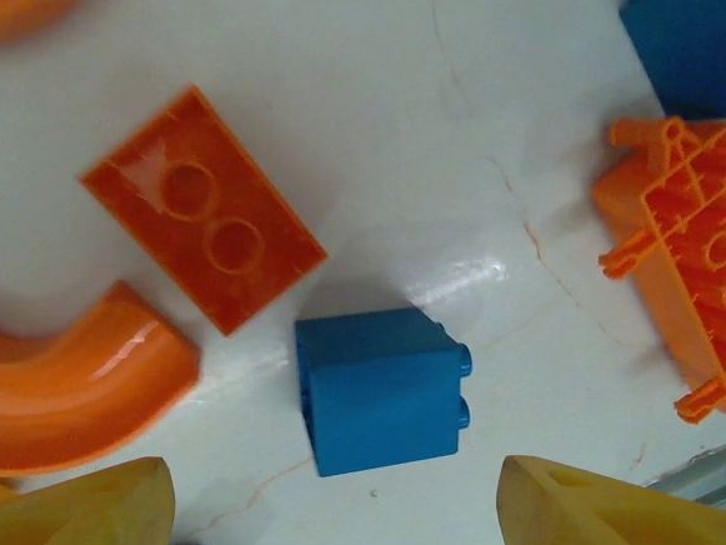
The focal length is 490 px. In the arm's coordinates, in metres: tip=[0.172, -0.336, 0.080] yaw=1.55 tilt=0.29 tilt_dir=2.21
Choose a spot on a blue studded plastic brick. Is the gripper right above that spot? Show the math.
Blue studded plastic brick: at (380, 374)
Where the gripper would land: (308, 415)
Offset right in the image ~ 0.018 m
Offset up in the image ~ 0.008 m
Image right, in the arm's axes = (cos(yaw), sin(yaw)) = (cos(1.55), sin(1.55)) = (0.021, 1.000)
Image up, in the arm's axes = (-sin(yaw), cos(yaw)) = (-1.000, 0.021)
Move = offset right * image right + offset up * image up = 0.018 * (0.021, 1.000) + 0.008 * (-1.000, 0.021) = (-0.008, 0.018) m
Target = tip + move = (0.172, -0.336) + (-0.008, 0.018) = (0.164, -0.318) m
Length of the move = sqrt((-0.008)**2 + 0.018**2) = 0.01970 m
Lined up (within 0.02 m)? 0.01970 < 0.02, so yes
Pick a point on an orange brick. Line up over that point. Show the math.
Orange brick: at (183, 186)
Where the gripper would land: (308, 415)
Offset right in the image ~ -0.024 m
Offset up in the image ~ 0.054 m
Image right, in the arm's axes = (cos(yaw), sin(yaw)) = (cos(1.55), sin(1.55)) = (0.021, 1.000)
Image up, in the arm's axes = (-sin(yaw), cos(yaw)) = (-1.000, 0.021)
Move = offset right * image right + offset up * image up = -0.024 * (0.021, 1.000) + 0.054 * (-1.000, 0.021) = (-0.055, -0.023) m
Target = tip + move = (0.172, -0.336) + (-0.055, -0.023) = (0.117, -0.359) m
Length of the move = sqrt((-0.055)**2 + (-0.023)**2) = 0.060 m
Lined up to begin with (within 0.02 m)? 0.060 >= 0.02, so no
